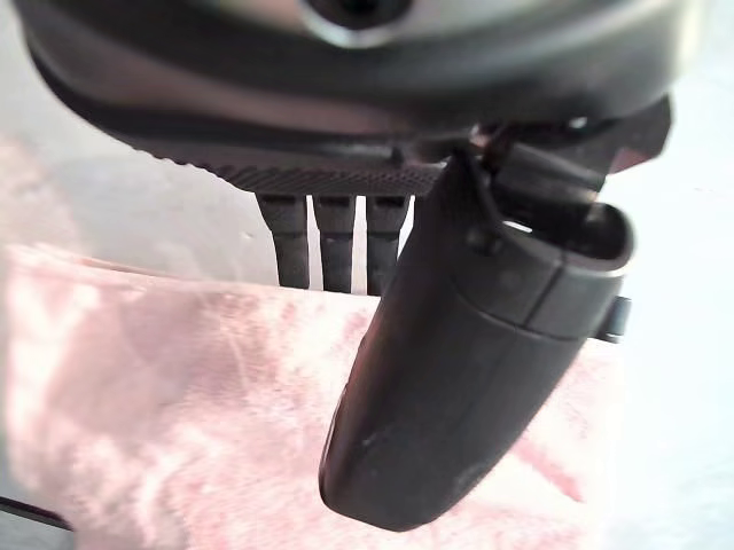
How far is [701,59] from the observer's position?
0.708 ft

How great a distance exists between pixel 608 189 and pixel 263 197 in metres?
0.21

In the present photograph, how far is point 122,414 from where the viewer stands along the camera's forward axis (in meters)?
0.18

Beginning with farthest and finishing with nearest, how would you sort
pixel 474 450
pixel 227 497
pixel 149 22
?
pixel 227 497 → pixel 474 450 → pixel 149 22

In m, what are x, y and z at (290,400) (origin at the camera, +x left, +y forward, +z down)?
(0.040, 0.178, 0.058)

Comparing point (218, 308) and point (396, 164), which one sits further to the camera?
point (218, 308)

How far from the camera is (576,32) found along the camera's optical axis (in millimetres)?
39

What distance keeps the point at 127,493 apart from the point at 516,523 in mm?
198

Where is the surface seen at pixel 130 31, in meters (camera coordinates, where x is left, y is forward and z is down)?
(0.029, 0.041, -0.031)

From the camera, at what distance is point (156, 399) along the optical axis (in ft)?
0.59

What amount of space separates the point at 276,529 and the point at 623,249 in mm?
194

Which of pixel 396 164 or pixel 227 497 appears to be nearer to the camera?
pixel 396 164

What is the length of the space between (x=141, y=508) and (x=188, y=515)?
0.082 ft

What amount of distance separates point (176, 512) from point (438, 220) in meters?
0.20

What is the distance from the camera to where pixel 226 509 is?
17.0 cm

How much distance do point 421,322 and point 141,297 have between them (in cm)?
18.7

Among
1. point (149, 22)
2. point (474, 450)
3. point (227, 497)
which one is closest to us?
point (149, 22)

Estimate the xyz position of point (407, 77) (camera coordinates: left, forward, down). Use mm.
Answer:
(-5, 43, -26)

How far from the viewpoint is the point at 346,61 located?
4.2cm

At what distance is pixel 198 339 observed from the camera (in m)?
0.18

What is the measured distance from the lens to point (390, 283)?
0.209 feet

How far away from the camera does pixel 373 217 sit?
5.22 inches

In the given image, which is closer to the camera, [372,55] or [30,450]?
[372,55]
